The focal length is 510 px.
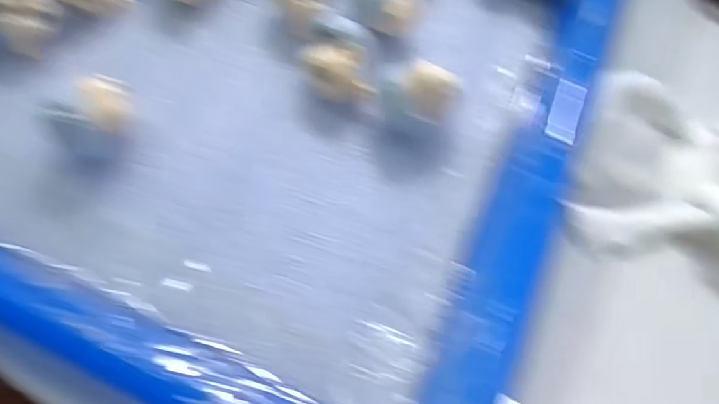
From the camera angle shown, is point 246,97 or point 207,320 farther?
point 246,97

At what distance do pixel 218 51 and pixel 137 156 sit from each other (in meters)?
0.06

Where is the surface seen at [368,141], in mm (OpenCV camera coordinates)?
(3, -22, 181)

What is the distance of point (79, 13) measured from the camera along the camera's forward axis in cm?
20.1

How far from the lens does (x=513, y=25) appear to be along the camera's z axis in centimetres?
20.8

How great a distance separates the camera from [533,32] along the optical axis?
8.07 inches

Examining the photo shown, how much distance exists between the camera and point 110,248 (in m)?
0.16

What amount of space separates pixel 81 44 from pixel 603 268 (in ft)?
0.68

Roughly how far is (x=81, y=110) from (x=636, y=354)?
0.19 m

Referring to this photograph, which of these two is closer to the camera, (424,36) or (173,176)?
(173,176)

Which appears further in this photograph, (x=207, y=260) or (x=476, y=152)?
(x=476, y=152)

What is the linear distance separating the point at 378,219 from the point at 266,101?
0.203 ft

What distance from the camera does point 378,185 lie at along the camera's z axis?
173 millimetres

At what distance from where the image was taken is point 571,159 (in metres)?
0.17

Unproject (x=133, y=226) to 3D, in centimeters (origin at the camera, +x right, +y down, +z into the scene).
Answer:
(-7.3, 0.8, 16.4)

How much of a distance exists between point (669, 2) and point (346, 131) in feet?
0.51

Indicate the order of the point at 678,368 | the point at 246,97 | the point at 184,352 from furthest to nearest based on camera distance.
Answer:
the point at 246,97
the point at 678,368
the point at 184,352

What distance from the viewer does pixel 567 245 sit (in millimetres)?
170

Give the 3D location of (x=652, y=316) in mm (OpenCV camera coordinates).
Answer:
(93, 37, 165)

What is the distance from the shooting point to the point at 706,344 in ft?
0.53

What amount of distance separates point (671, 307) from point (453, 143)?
0.09m

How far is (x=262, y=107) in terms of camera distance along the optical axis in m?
0.19

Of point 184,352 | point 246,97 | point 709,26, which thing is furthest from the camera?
point 709,26
